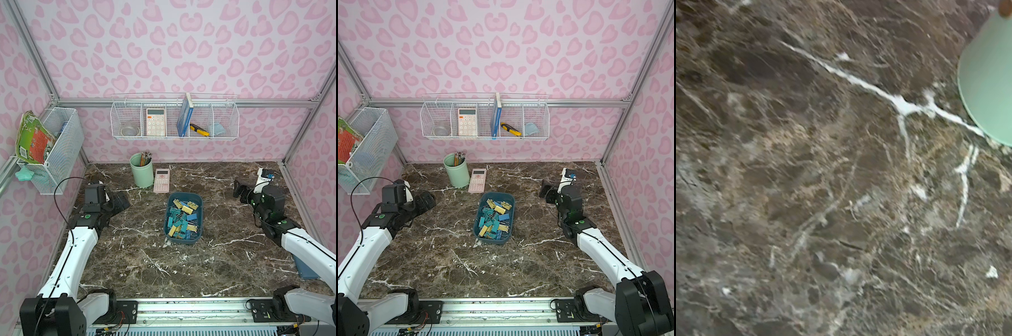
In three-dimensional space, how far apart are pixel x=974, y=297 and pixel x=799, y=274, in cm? 12.8 cm.
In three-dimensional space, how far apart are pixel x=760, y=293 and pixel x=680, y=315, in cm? 4.3 cm.
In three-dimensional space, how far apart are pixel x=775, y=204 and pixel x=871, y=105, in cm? 10.3 cm.
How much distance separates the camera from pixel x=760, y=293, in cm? 26.0 cm.
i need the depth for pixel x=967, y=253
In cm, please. 29.2 cm.
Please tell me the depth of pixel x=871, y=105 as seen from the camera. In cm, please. 32.1 cm.
